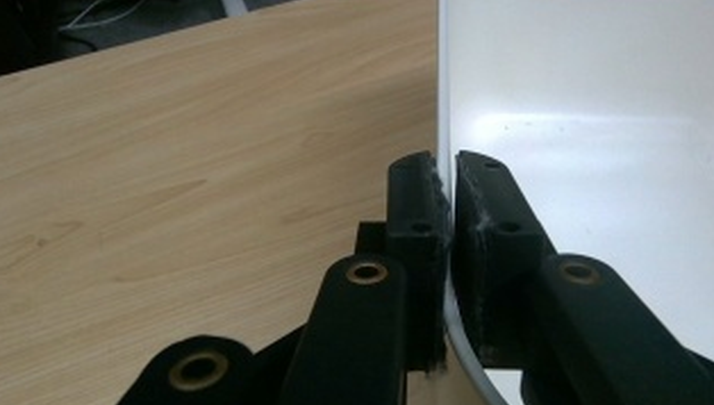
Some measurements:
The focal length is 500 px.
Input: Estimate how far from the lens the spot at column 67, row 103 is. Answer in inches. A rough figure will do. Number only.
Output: 15
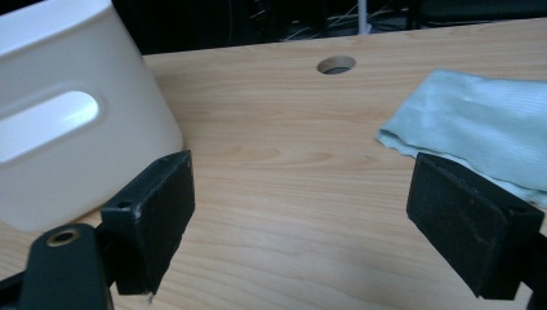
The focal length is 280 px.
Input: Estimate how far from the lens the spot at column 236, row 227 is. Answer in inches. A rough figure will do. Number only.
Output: 9
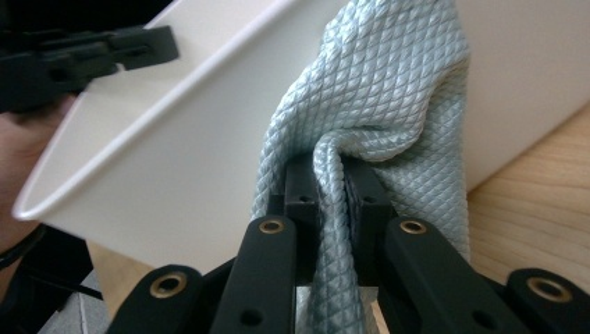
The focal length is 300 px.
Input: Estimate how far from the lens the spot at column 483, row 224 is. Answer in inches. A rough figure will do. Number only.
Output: 6
